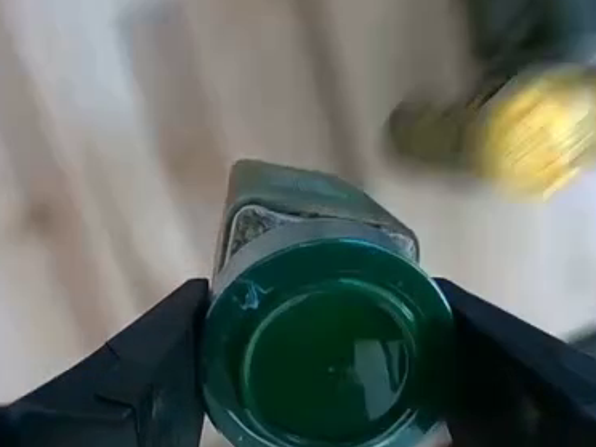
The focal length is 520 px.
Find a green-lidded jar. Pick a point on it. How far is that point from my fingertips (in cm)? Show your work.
Where the fingertips would meet: pixel (320, 302), depth: about 10.9 cm
Green-lidded jar: pixel (327, 351), depth: about 8.6 cm
Ahead = object depth - fingertip depth = 8.6 - 10.9 = -2.3 cm
Right of the fingertips: about -0.1 cm
Down from the fingertips: about 0.4 cm
Straight-line distance = sqrt(ahead^2 + right^2 + down^2) = sqrt((-2.3)^2 + (-0.1)^2 + 0.4^2) = 2.3 cm
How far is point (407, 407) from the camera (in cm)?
8.7
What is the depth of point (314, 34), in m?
0.343
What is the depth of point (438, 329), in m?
0.086
